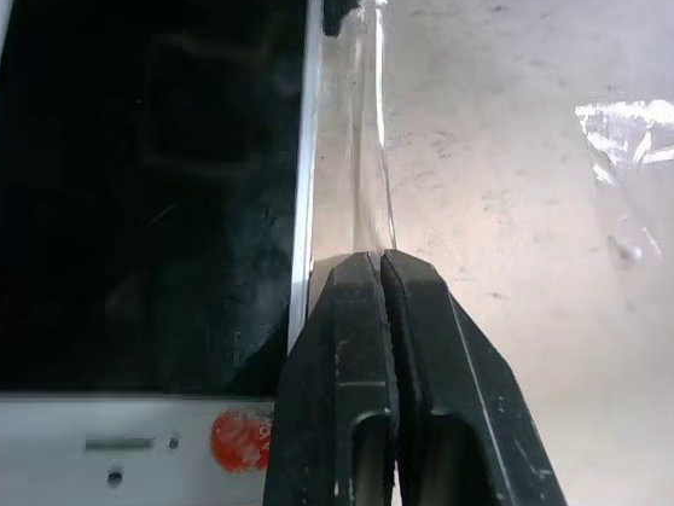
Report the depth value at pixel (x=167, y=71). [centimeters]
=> Approximately 8.9cm.
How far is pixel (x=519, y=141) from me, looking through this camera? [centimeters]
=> 12.0cm, roughly.
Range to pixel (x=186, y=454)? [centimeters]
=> About 7.7cm.
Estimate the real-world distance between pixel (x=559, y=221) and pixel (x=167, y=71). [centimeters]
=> Close to 9.5cm.
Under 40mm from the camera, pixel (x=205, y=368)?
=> no
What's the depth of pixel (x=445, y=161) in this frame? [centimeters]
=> Maybe 11.4cm.
